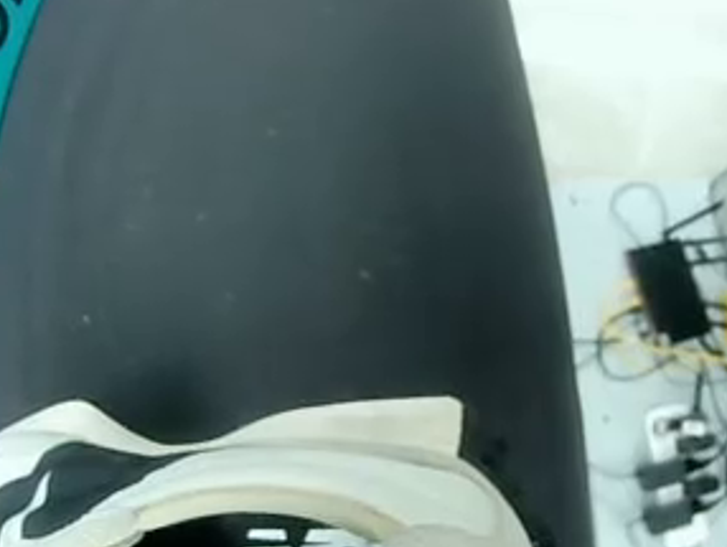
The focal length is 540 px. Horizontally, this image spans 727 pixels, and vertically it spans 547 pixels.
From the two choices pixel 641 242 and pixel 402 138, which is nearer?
pixel 402 138

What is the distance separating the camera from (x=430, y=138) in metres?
0.315

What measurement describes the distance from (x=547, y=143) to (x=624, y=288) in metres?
0.354

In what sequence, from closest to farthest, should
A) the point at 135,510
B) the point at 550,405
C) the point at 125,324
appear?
1. the point at 135,510
2. the point at 550,405
3. the point at 125,324

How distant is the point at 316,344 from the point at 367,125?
13.4cm

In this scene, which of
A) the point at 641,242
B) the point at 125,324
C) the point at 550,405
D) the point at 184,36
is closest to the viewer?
the point at 550,405

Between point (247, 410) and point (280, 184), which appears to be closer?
point (247, 410)

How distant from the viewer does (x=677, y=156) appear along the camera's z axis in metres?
1.068

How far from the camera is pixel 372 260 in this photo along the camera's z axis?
0.299m

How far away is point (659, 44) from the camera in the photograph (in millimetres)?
1167

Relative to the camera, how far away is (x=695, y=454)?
78.5cm

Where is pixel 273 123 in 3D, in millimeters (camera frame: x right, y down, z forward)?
(-59, -95, 328)

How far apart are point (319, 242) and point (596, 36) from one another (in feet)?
3.956

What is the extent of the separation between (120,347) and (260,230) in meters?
0.109

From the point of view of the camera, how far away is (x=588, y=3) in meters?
1.215

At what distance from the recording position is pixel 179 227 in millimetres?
317

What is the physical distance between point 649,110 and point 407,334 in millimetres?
1122

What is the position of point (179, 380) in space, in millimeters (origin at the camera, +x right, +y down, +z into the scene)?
(-108, 55, 294)

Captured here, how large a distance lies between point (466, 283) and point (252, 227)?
0.127m

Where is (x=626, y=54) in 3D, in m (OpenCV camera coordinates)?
(0.606, -0.585, 1.161)

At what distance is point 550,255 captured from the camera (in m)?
0.291

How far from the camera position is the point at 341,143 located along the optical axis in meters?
0.320

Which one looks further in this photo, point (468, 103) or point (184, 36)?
point (184, 36)
